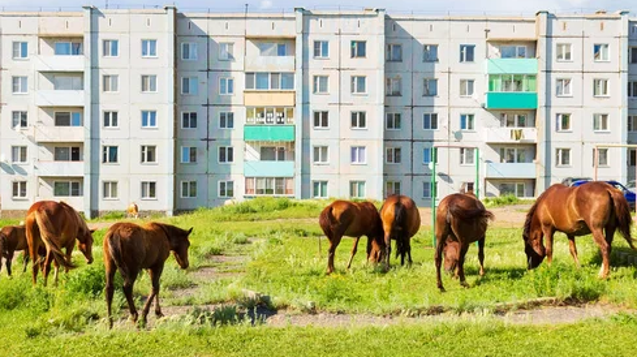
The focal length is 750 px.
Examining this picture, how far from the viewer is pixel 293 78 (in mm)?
62681

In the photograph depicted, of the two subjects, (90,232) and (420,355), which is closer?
(420,355)

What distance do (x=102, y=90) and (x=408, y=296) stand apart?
51139 mm

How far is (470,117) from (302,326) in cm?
5327

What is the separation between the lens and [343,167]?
62.1 metres

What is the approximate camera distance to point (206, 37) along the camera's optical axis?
6278cm

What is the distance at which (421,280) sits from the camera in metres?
17.2

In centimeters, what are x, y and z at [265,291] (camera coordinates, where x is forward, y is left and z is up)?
(1598, 114, -241)

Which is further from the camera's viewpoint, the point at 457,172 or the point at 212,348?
the point at 457,172

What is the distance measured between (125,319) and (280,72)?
50564 mm

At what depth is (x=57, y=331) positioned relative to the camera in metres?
12.1

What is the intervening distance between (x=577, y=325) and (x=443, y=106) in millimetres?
52310

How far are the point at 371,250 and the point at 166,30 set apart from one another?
4520cm

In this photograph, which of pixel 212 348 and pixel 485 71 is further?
pixel 485 71

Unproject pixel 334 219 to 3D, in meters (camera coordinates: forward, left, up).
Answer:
(19.01, -0.40, -1.04)

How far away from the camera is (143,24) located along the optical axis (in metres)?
61.7

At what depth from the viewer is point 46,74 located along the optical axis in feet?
204

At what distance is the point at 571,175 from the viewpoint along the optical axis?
206 feet

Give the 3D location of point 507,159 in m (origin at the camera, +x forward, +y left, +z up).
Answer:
(63.88, -16.08, 1.61)

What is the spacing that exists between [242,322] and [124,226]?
8.54 ft

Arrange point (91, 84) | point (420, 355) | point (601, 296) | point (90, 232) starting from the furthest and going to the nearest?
point (91, 84) → point (90, 232) → point (601, 296) → point (420, 355)

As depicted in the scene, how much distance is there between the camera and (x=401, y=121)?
208ft

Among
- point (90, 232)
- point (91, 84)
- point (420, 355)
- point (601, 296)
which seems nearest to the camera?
point (420, 355)
